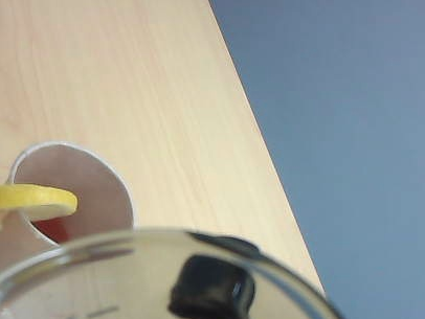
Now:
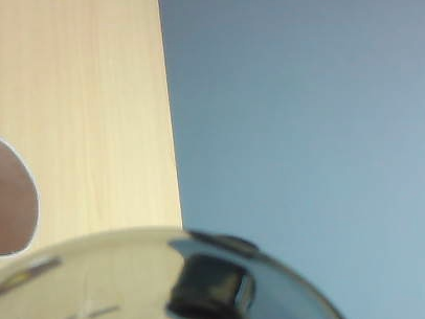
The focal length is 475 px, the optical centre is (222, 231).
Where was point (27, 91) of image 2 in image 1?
[100, 102]
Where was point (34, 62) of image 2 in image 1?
[99, 74]
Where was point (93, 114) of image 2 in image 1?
[166, 106]
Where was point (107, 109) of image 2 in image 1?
[178, 97]
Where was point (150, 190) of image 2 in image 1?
[240, 164]
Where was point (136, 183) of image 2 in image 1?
[225, 160]
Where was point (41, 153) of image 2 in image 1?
[128, 156]
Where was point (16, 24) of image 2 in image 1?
[73, 44]
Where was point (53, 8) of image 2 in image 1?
[103, 18]
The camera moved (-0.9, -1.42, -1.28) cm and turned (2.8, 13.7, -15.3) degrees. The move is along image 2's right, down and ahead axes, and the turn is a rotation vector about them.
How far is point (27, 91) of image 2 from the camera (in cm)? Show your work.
Same point in image 1: (100, 102)
Lens distortion: small
Without the rotation = (100, 102) rotated by (-2.8, -13.7, 15.3) degrees = (13, 71)
Shift in y = 71 - 91 = -20 px
Pixels from centre = 71 - 231 = -160 px
Depth = (focal length · move down - pixels from centre · move ahead) / shift = (475 · (-1.42) - (-160) · (-1.28)) / (-20) = (-674.5 - 204.8) / (-20) = -879.3 / (-20) = 44.0 cm
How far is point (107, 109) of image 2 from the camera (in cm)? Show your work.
Same point in image 1: (178, 97)
Lens distortion: small
Without the rotation = (178, 97) rotated by (-2.8, -13.7, 15.3) degrees = (97, 94)
Shift in y = 94 - 109 = -15 px
Pixels from centre = 94 - 231 = -137 px
Depth = (focal length · move down - pixels from centre · move ahead) / shift = (475 · (-1.42) - (-137) · (-1.28)) / (-15) = (-674.5 - 175.36) / (-15) = -849.86 / (-15) = 56.7 cm
